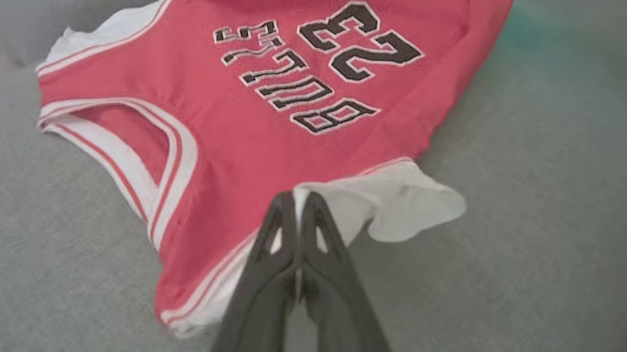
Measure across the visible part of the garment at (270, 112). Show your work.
Actual span ≈ 33.5 cm
Edges: (115, 180), (508, 9)
Span in the image = √((508 − 115)² + (180 − 9)²) = 429 px
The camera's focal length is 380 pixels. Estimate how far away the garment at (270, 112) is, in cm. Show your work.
Distance from the camera = focal length × actual span ÷ span in the image = 380 × 33.5 ÷ 429 = 29.7 cm
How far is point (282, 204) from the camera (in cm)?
9.5
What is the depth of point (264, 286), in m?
0.074
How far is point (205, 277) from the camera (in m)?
0.205
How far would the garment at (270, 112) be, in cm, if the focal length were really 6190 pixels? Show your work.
Distance from the camera = focal length × actual span ÷ span in the image = 6190 × 33.5 ÷ 429 = 483.4 cm
